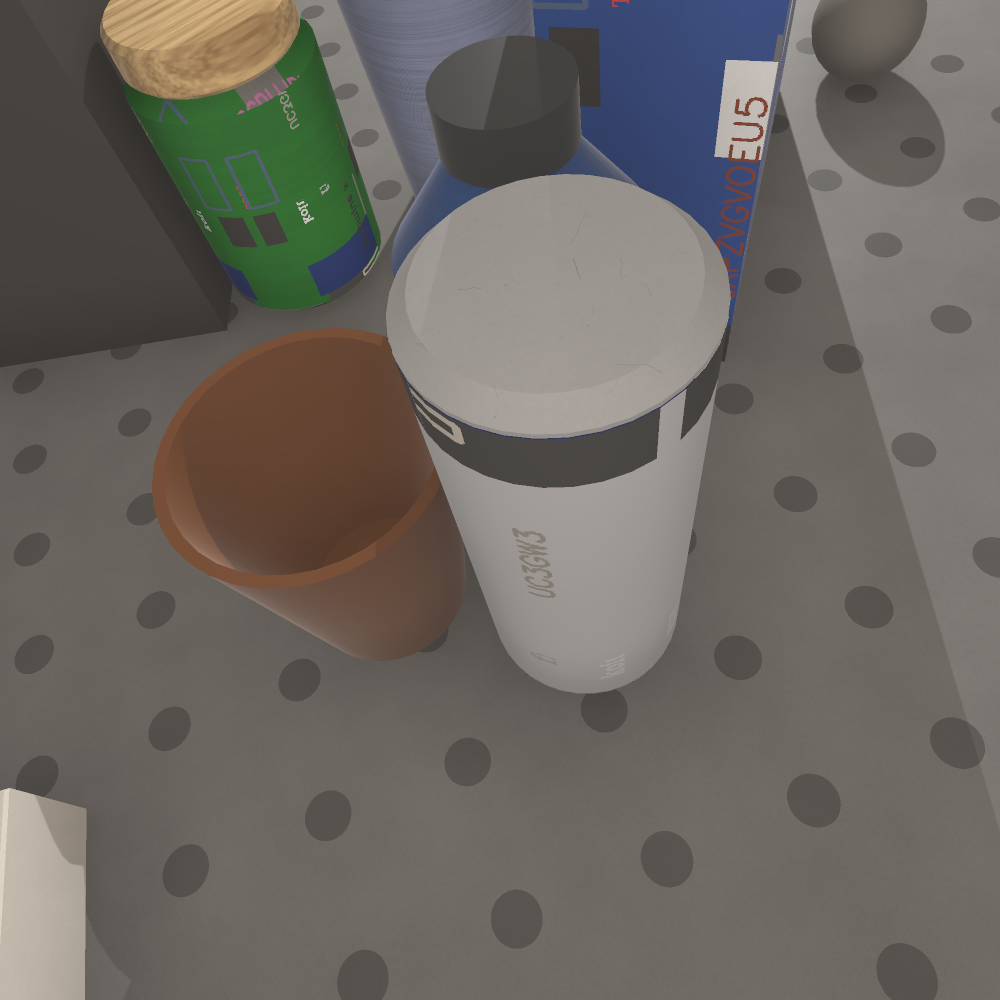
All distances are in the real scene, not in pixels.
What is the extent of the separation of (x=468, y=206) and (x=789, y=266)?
0.200 meters

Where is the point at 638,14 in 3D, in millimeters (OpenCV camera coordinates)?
(32, -111, 179)

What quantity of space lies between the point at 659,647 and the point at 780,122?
9.60 inches

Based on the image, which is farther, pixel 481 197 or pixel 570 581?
pixel 570 581

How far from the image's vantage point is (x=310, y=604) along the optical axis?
17.2 cm

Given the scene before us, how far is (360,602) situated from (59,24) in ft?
0.614

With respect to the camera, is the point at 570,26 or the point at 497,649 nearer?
the point at 570,26

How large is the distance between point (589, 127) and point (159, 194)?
0.153 m

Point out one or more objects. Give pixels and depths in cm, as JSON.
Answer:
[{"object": "can", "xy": [567, 409], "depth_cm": 10.7}, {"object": "jar", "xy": [250, 141], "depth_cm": 24.2}]

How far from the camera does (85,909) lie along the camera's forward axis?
0.683ft

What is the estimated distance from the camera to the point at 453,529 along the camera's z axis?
0.195 metres

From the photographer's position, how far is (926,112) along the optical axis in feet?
1.052

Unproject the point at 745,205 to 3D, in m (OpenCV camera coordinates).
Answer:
(0.067, -0.081, 0.214)

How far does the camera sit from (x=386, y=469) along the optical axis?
0.233 m

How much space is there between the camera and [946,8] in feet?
1.158

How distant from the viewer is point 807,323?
27.5 centimetres

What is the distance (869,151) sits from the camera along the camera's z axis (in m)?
0.314

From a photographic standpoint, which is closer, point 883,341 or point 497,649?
point 497,649
